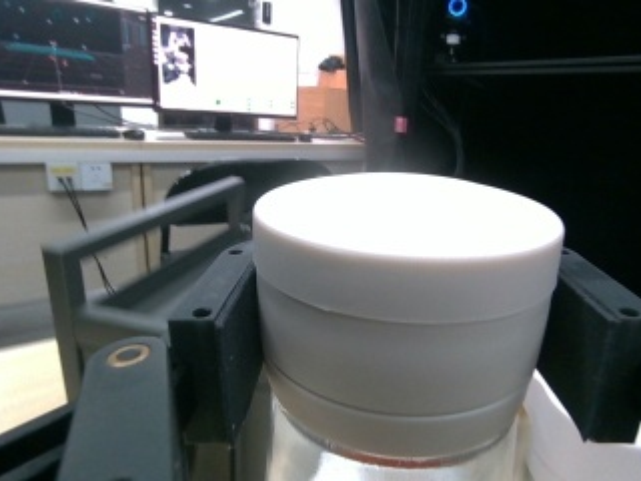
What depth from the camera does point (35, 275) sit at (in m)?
1.415

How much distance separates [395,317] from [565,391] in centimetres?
4.2

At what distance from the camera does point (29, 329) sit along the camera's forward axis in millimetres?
1686

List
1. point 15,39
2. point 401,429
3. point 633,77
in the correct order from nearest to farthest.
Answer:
point 401,429, point 633,77, point 15,39

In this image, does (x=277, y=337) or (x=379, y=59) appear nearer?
(x=277, y=337)

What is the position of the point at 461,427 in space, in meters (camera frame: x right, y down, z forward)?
(0.023, 0.031, 0.070)

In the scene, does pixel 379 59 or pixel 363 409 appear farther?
pixel 379 59

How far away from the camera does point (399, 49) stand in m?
1.530

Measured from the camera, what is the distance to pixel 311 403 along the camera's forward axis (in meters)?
0.075

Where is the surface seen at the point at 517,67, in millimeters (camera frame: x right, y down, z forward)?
(590, -517, 1257)

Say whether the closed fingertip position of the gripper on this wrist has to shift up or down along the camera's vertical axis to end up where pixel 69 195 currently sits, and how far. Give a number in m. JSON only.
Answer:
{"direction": "up", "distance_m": 0.147}

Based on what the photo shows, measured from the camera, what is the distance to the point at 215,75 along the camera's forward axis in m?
1.824

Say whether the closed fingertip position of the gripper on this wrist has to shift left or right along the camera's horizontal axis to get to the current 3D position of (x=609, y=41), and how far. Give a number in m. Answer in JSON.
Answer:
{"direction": "right", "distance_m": 0.746}

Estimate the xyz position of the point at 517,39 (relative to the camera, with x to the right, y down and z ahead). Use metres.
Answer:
(0.632, -0.644, 1.346)

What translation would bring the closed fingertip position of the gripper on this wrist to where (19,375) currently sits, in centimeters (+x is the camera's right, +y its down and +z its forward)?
(-28.4, 11.3, 29.1)

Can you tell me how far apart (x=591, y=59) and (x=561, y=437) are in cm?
112.2

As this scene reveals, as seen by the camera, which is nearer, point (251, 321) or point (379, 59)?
point (251, 321)

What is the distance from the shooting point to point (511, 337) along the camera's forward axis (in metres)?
0.068

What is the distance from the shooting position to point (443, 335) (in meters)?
0.064

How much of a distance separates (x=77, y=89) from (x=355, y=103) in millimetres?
1054

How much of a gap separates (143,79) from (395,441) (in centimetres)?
190.7

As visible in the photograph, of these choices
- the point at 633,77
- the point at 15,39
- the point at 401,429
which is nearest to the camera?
the point at 401,429

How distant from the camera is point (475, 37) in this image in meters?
1.477

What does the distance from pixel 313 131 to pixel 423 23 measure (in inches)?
32.02

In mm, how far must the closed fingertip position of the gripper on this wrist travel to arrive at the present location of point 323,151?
1771

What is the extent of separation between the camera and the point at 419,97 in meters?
1.612
